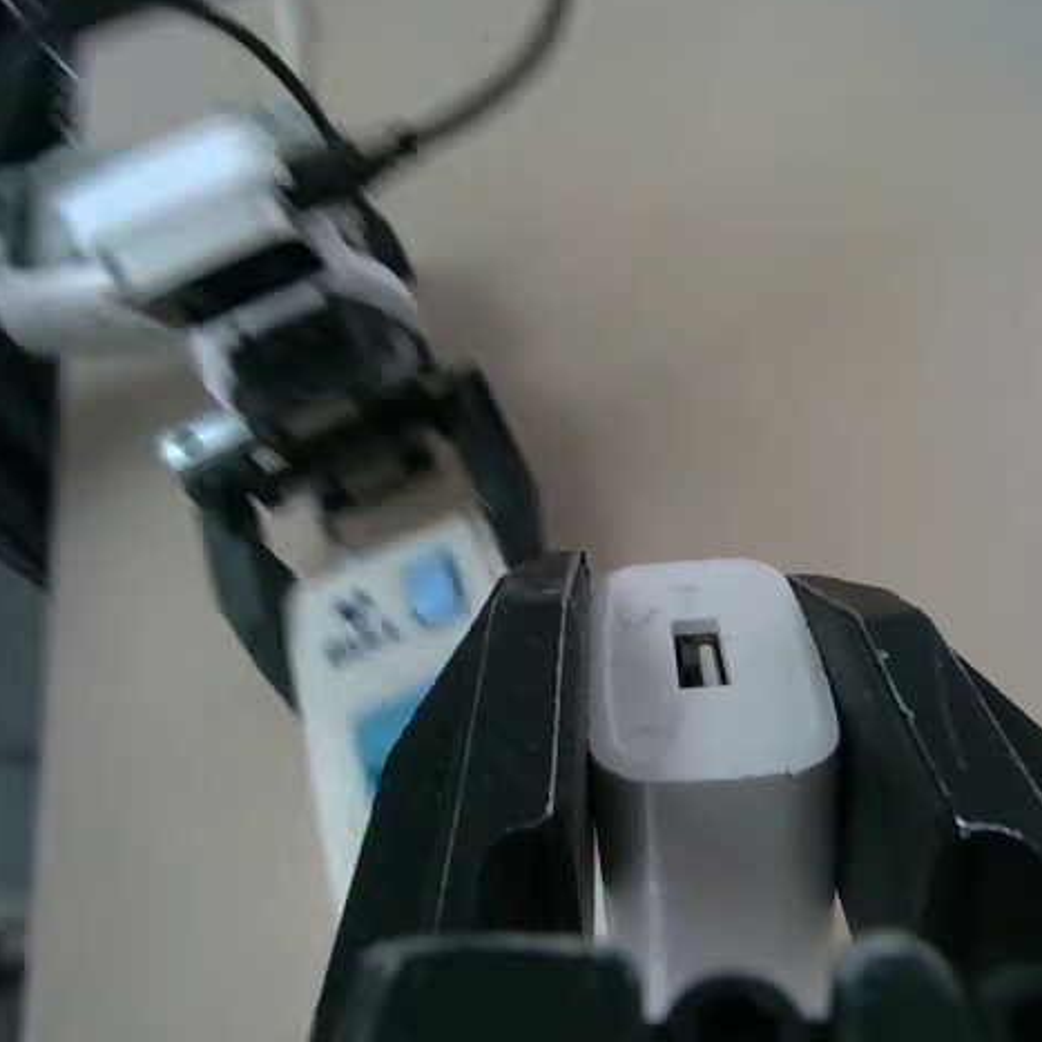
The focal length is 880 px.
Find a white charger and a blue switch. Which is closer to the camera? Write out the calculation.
White charger: at (712, 706), depth ≈ 7.7 cm
Blue switch: at (436, 594), depth ≈ 21.9 cm
Compare the depths: 7.7 < 21.9
Closer: white charger
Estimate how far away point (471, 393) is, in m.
0.243
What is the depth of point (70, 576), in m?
0.280
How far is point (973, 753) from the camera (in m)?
0.063
